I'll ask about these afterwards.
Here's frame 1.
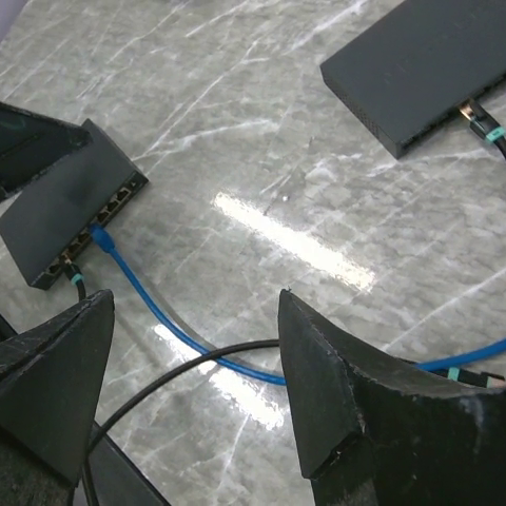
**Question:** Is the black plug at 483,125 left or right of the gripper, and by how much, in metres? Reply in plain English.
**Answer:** 0.194m right.

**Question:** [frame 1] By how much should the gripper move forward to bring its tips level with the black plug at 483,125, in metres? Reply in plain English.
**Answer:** Around 0.169m forward.

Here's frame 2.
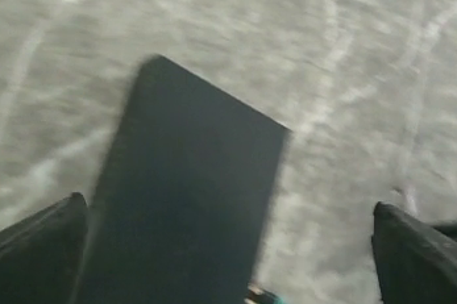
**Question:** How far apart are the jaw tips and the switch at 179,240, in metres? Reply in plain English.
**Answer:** That's about 0.125m.

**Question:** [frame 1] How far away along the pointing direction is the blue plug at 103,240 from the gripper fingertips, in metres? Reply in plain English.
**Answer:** Roughly 0.178m ahead of the tips.

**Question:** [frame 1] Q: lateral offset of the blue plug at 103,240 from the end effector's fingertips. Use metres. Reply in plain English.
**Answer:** It comes to 0.095m left.

